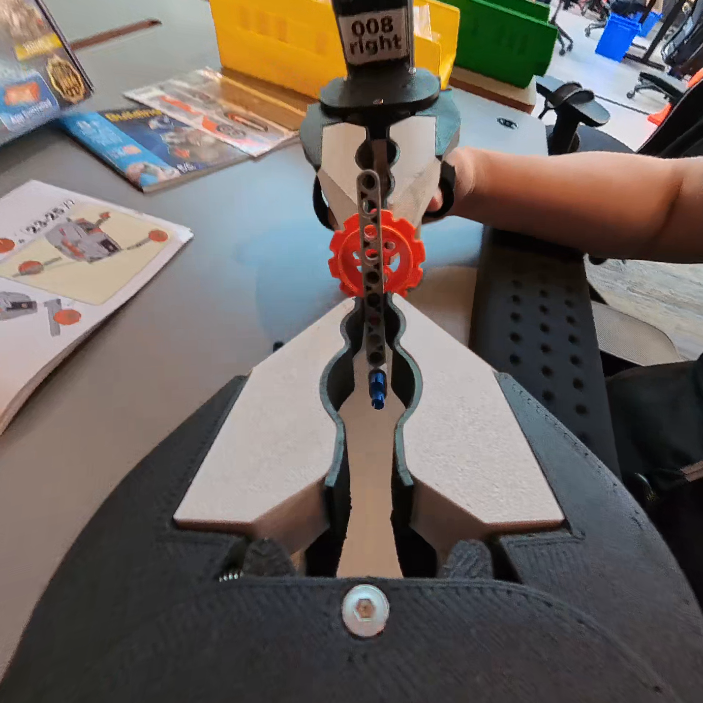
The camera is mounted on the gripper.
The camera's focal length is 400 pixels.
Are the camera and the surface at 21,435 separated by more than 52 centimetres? no
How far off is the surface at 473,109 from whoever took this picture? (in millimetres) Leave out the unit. 595
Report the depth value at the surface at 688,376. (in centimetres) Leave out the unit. 28.6
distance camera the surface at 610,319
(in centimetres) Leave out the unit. 49.5
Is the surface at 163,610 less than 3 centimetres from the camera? no
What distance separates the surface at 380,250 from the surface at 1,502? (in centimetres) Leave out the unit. 20.0
